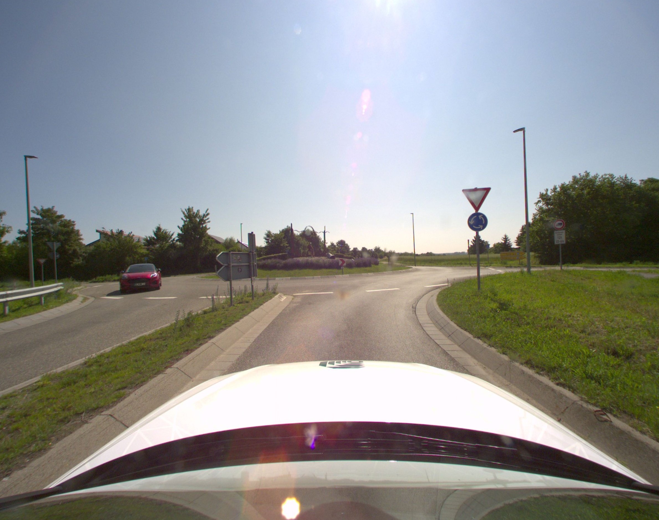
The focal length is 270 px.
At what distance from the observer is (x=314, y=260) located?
2265cm

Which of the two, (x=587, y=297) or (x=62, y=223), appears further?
(x=62, y=223)

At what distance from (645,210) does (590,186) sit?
780cm

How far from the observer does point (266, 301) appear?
27.7 feet

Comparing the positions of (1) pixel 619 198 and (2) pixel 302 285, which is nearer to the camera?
(2) pixel 302 285

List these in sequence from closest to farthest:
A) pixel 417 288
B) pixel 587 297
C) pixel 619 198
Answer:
pixel 587 297 → pixel 417 288 → pixel 619 198

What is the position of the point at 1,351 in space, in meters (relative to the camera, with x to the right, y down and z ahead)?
(-6.14, 1.70, 5.24)

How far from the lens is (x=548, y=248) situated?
38.0m

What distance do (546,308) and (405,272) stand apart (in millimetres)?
14642

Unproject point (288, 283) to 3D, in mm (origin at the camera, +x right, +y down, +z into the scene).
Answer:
(-2273, 1313, 15010)

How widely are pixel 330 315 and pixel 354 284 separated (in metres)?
6.44

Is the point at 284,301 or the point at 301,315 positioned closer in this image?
the point at 301,315

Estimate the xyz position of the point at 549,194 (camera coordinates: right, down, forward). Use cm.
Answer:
(3415, -1009, 4071)

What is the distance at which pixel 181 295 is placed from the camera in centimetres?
1210

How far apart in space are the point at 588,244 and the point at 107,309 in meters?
53.8

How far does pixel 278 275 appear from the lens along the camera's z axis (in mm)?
20852

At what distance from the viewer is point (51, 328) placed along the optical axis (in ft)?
22.5

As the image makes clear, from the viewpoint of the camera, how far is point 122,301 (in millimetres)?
11126

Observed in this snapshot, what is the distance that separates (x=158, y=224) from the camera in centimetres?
4353

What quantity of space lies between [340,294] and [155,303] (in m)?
6.86

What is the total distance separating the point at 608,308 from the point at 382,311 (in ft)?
16.5

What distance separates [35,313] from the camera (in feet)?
28.2

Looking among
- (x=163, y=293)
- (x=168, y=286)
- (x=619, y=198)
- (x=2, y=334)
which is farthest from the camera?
(x=619, y=198)
